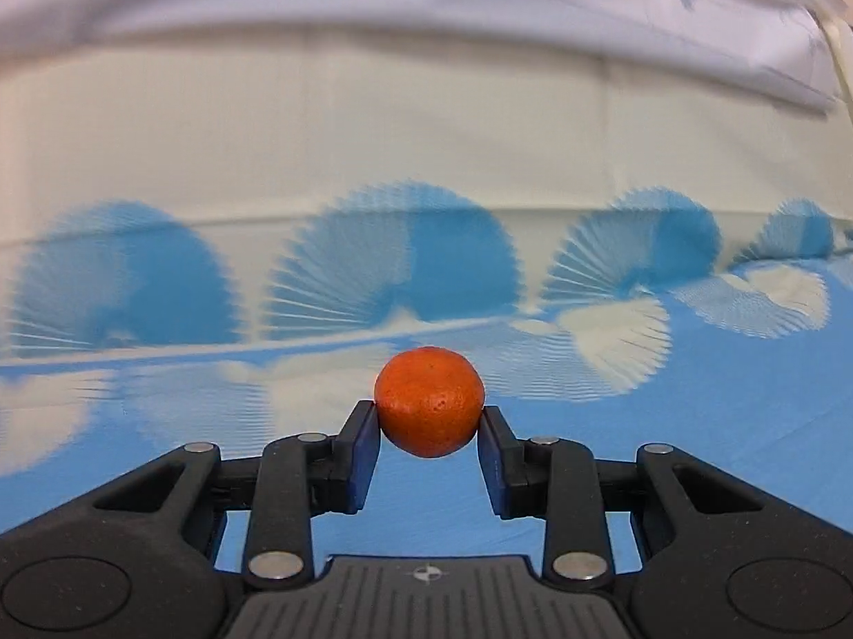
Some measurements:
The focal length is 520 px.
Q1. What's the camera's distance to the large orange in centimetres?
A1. 12.7

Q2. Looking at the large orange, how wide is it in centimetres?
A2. 2.8

